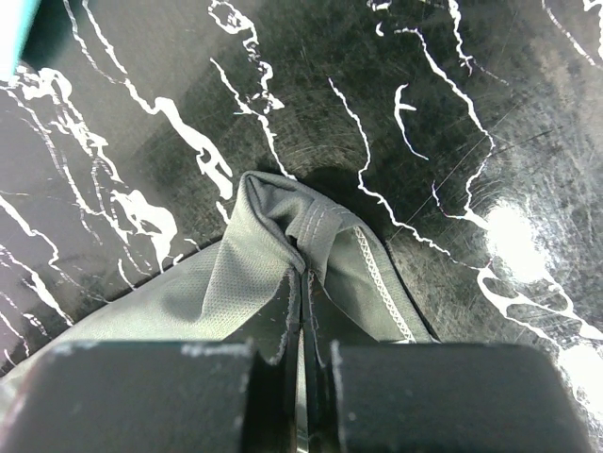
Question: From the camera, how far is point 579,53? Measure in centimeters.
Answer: 10.8 cm

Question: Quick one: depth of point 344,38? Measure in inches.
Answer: 5.0 in

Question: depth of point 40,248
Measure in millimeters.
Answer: 232 mm

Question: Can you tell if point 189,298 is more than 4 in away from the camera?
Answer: yes

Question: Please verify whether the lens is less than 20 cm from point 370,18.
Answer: yes

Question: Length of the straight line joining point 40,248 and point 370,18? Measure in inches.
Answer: 9.2 in

